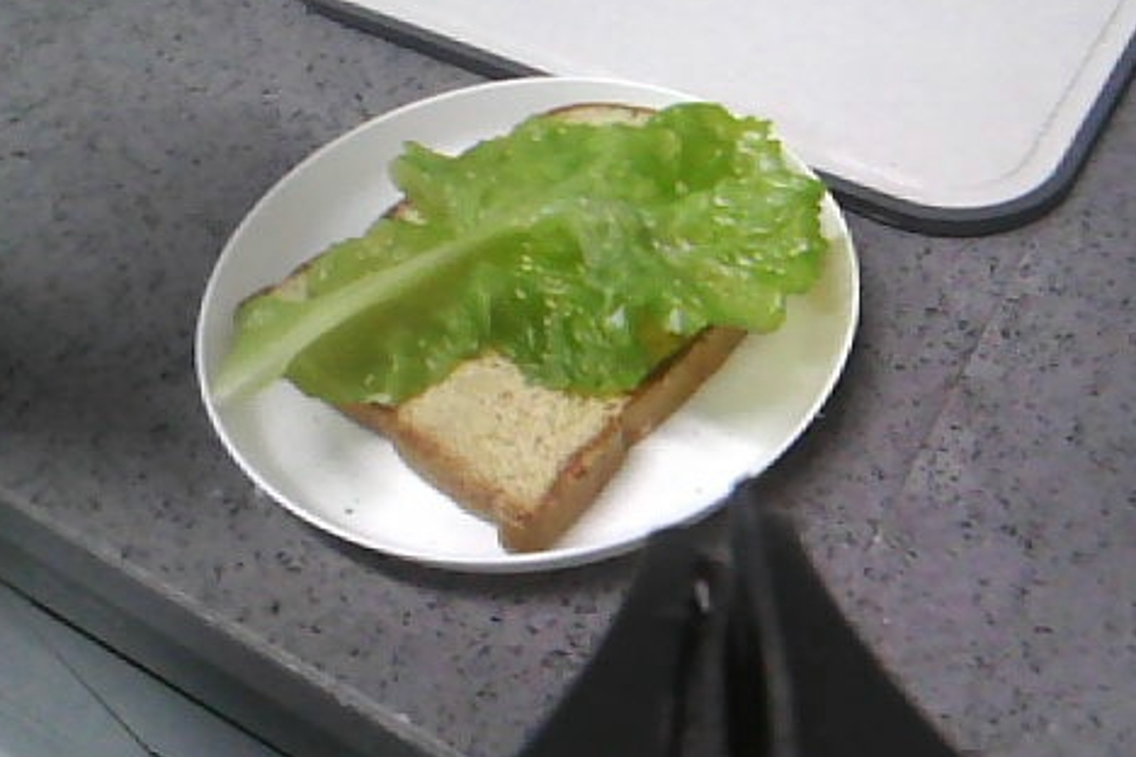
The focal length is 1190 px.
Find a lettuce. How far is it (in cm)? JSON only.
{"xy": [571, 248], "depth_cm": 31.5}
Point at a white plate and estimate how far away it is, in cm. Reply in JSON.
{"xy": [302, 450], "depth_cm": 31.8}
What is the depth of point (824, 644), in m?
0.088
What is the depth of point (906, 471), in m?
0.317
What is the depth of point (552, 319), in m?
0.310
